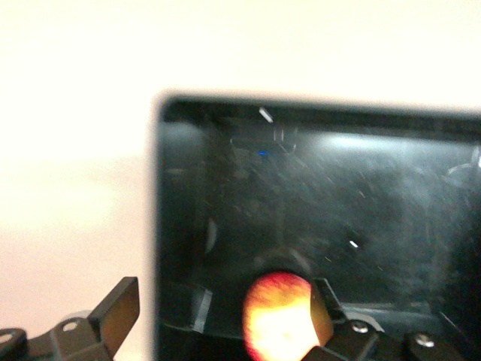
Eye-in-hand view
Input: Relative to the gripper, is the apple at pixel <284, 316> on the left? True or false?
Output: False
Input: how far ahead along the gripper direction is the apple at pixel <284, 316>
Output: 59 millimeters
